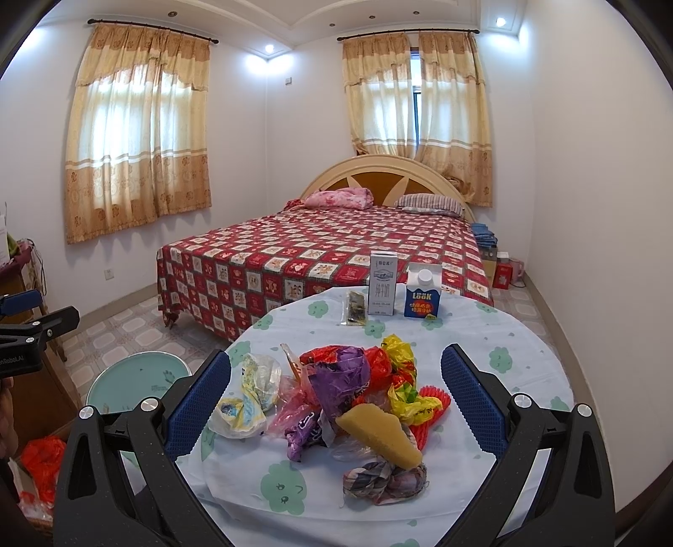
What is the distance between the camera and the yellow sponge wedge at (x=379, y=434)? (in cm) 18.4 centimetres
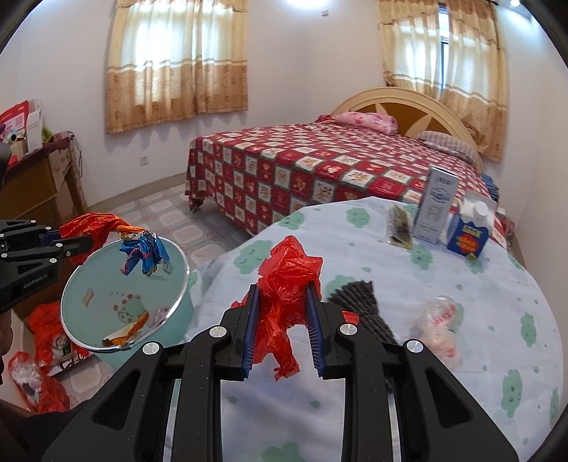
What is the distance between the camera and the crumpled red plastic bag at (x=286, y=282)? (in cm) 11.0 centimetres
